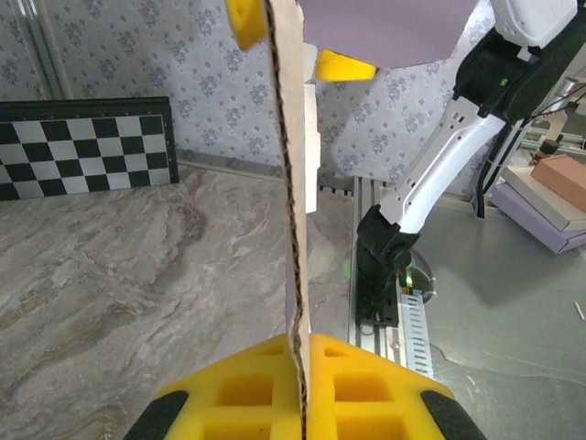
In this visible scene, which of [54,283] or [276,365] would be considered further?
[54,283]

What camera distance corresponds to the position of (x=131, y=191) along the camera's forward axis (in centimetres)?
74.9

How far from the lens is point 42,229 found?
64.1 cm

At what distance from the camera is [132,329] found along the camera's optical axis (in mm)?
523

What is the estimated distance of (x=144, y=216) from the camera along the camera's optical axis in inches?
27.47

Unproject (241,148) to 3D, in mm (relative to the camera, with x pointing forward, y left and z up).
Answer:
(892, 139, 180)

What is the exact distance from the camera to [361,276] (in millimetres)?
626

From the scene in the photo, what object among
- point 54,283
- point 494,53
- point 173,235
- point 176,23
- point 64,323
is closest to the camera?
point 494,53

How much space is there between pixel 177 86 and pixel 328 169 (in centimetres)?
39.9

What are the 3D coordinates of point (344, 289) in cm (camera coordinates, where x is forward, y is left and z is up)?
(62.8, -8.2, -12.0)

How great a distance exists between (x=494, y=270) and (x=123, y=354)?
670 mm

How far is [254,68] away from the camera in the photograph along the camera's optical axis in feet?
2.484

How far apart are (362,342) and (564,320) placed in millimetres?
384

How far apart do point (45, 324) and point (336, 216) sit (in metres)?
0.540

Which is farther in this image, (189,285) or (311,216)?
(311,216)

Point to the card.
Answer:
(293, 183)

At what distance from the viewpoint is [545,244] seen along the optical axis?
77.1 centimetres

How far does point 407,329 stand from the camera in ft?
1.910
